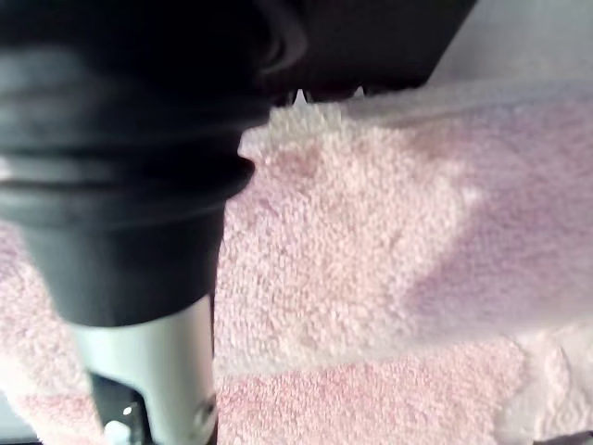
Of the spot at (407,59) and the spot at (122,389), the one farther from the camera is the spot at (407,59).
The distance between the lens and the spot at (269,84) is 3in.
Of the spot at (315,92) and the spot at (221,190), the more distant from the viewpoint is the spot at (315,92).
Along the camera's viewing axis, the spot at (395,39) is 3in out.
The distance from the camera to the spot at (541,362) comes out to 5in.
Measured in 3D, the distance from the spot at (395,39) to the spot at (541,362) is 6in.
